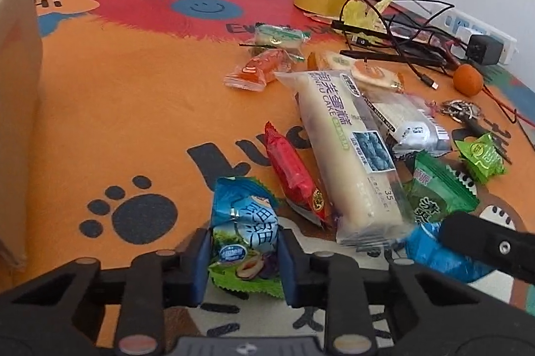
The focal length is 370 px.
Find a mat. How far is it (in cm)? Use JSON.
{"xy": [132, 96], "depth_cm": 27.2}
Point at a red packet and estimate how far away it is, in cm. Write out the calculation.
Pixel: (296, 178)
Endpoints: (281, 184), (307, 169)
Size in the image = sqrt((307 - 281)**2 + (184 - 169)**2) = 30 px
Actual size ~ 1.8 cm
Distance = focal length * actual size / size in the image = 370 * 1.8 / 30 = 22.2 cm
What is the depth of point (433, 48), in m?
0.50
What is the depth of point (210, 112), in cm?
27.3
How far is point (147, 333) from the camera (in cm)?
6.3
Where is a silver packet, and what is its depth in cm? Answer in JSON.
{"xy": [412, 126], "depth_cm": 25.7}
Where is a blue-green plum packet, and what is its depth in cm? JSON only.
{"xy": [245, 234], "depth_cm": 13.7}
